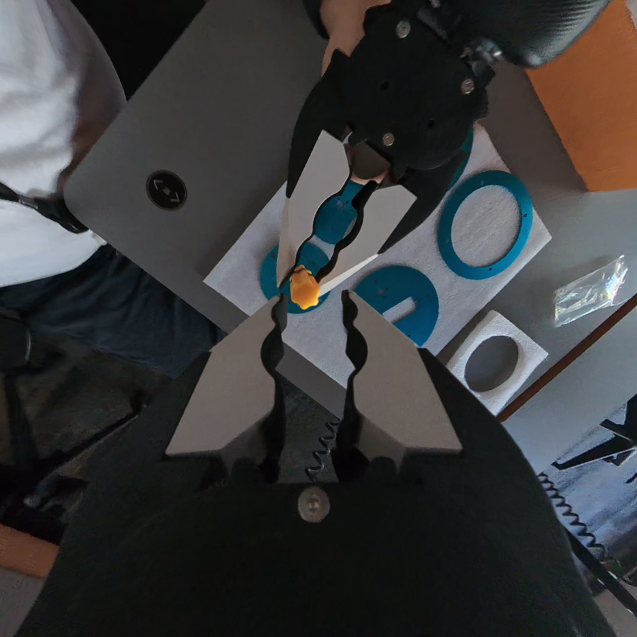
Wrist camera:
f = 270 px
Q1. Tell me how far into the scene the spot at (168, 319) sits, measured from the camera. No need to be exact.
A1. 43 cm

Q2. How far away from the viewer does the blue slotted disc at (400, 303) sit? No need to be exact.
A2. 32 cm

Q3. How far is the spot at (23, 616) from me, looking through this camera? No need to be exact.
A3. 29 cm

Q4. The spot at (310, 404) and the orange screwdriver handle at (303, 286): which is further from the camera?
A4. the spot at (310, 404)

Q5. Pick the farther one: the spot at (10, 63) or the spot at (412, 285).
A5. the spot at (412, 285)

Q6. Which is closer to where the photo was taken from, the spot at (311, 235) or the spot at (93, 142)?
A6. the spot at (311, 235)

